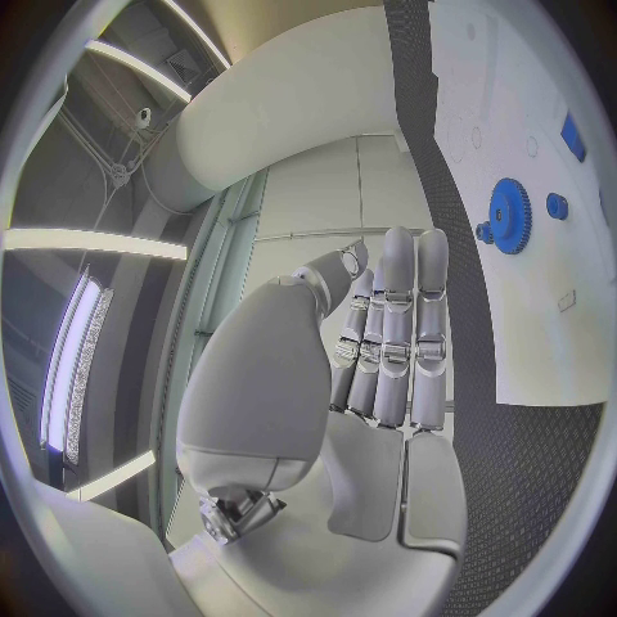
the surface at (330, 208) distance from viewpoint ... 1.238 m
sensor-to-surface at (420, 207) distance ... 1.050 m
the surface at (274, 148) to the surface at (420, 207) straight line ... 1.187 m
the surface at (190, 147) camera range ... 1.045 m
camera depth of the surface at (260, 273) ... 1.252 m
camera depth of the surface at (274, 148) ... 1.158 m
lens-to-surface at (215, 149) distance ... 1.109 m
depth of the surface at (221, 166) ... 1.264 m
